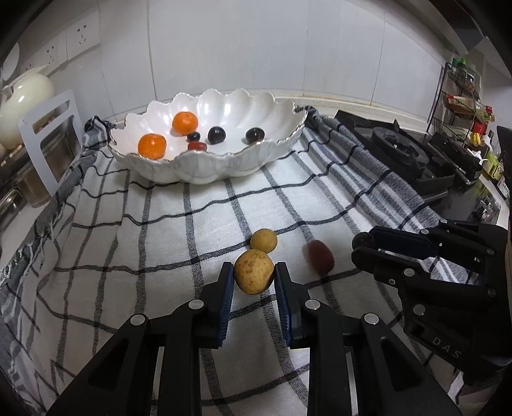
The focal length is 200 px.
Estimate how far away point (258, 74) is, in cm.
34.7
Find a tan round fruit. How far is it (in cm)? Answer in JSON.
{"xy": [253, 276], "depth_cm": 10.6}
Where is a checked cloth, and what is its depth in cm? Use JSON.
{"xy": [160, 230], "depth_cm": 18.3}
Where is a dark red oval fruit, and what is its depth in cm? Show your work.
Position in the image: (321, 261)
Edges: (310, 261), (331, 251)
Apparent size = sqrt((331 - 310)^2 + (261 - 251)^2) = 23 px
Physical size: about 1.9 cm
Distance = focal length * physical size / apparent size = 200 * 1.9 / 23 = 16.5 cm
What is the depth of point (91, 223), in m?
0.186
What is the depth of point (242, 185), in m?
0.232
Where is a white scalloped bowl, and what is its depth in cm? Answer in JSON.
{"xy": [224, 160], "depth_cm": 17.0}
